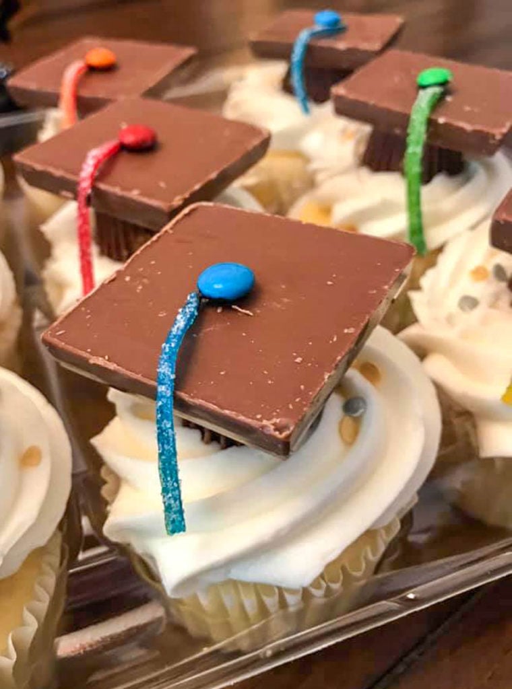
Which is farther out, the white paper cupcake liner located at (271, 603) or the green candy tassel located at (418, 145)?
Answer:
the green candy tassel
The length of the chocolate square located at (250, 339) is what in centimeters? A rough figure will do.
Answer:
6 centimetres
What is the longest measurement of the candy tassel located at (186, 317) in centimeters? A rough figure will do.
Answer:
5 centimetres
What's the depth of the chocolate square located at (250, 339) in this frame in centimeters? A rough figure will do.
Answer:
22 centimetres
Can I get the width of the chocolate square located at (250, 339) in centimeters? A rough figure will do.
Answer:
4 centimetres
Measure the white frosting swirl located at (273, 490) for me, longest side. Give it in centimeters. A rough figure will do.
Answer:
7 centimetres
